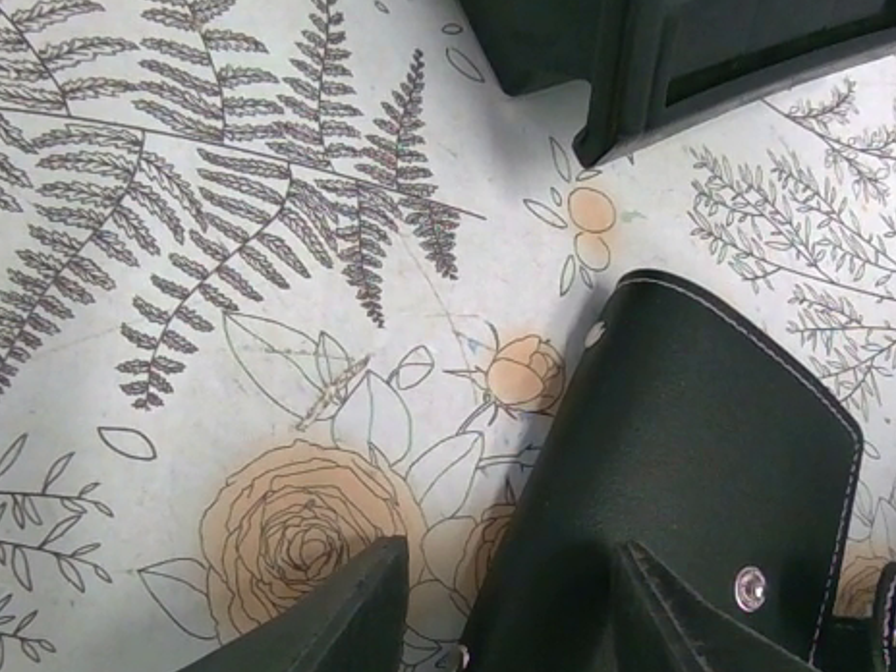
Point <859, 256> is 0.0 cm above the table.
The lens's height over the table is 14.6 cm.
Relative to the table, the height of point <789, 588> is 1.9 cm.
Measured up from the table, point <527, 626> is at 1.6 cm.
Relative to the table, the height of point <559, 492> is 1.6 cm.
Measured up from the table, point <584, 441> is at 1.6 cm.
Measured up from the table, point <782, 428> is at 2.0 cm.
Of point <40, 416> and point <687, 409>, point <40, 416> is lower.
